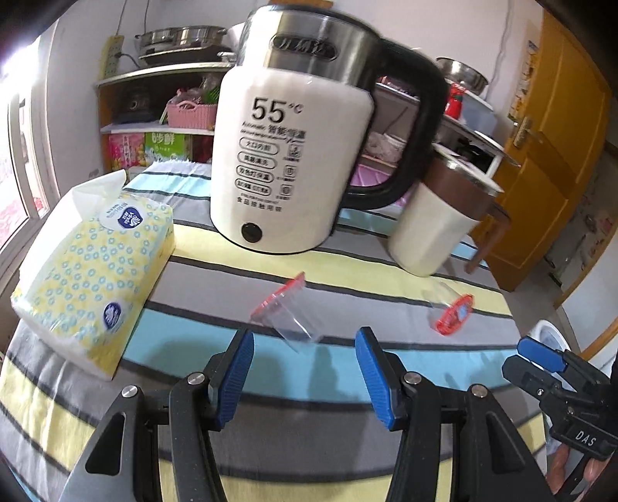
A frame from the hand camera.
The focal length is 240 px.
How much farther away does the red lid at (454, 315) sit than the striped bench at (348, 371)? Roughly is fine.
Approx. 29 mm
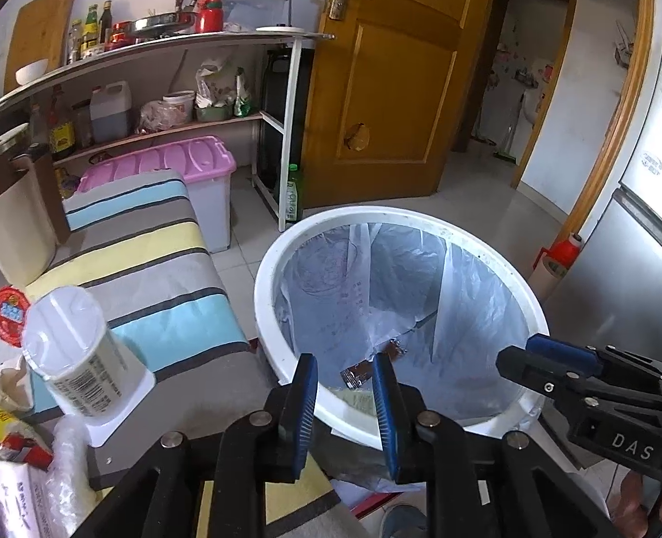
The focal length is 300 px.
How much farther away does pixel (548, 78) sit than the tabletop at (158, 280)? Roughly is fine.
Approx. 1947 mm
